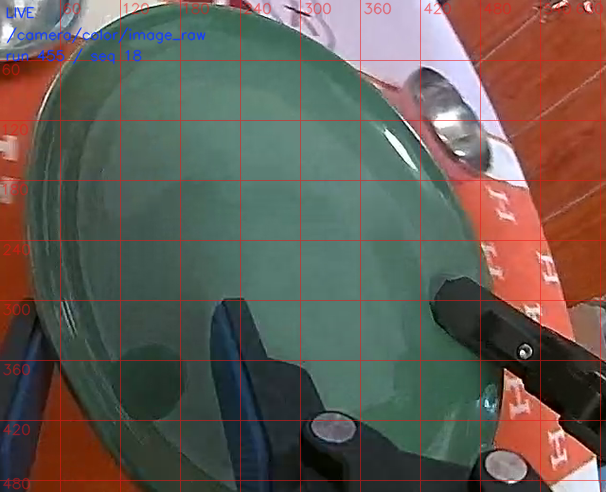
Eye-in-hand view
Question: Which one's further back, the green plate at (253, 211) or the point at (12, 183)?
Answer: the point at (12, 183)

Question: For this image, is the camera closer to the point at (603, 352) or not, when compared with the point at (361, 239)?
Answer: no

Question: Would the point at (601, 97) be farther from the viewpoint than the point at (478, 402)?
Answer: yes

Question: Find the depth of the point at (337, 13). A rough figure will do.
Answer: approx. 635 mm

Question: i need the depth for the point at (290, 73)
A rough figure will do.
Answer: approx. 203 mm

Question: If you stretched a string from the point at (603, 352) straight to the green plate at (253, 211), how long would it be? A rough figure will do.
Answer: approx. 1750 mm

